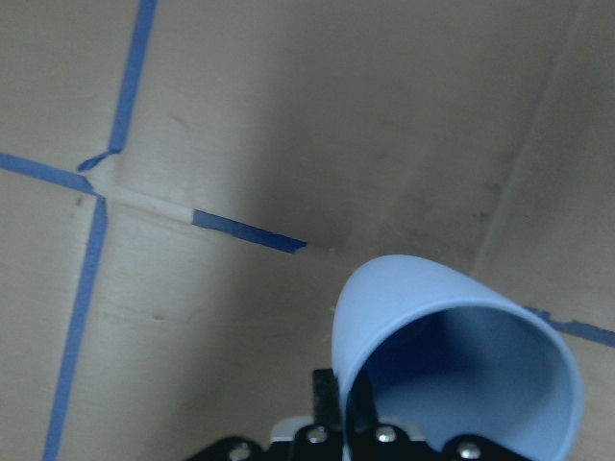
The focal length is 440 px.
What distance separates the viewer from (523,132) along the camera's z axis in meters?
0.267

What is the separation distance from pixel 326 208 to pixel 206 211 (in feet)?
0.248

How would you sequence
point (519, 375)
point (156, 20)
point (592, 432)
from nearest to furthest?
point (519, 375) → point (156, 20) → point (592, 432)

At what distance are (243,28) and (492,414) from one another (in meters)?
0.236

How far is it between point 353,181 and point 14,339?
0.822ft

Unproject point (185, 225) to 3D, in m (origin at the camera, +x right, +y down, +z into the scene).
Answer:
(-0.080, -0.003, 0.282)

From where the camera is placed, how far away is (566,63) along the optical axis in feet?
0.846

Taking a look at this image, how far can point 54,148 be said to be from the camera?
0.894 feet

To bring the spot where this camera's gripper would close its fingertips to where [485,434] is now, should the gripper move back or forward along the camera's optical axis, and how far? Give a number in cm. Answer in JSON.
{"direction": "forward", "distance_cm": 1.9}

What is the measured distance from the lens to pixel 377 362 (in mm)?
237

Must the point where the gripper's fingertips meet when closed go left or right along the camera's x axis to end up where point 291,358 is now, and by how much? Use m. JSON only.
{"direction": "left", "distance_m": 0.025}

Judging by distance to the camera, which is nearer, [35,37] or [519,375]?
[519,375]

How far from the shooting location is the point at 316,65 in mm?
261

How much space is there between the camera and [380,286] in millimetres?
194

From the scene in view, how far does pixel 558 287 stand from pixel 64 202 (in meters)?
0.320

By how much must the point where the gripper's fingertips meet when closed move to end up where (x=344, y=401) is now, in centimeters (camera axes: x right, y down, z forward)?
(-0.2, -0.5, -2.2)

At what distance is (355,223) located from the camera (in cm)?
28.0

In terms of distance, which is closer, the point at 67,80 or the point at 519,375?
the point at 519,375

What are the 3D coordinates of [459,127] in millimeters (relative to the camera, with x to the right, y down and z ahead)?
(89, -62, 266)

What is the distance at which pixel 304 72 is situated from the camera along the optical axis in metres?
0.261

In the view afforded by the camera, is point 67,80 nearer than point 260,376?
Yes

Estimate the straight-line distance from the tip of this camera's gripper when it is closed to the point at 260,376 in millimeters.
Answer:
155

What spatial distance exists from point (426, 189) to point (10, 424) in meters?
0.331

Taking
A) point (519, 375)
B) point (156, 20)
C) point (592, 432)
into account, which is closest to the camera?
point (519, 375)

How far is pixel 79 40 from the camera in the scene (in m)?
0.259

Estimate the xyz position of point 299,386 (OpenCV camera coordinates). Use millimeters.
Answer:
(-8, 107, 304)

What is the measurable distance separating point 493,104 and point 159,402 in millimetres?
292
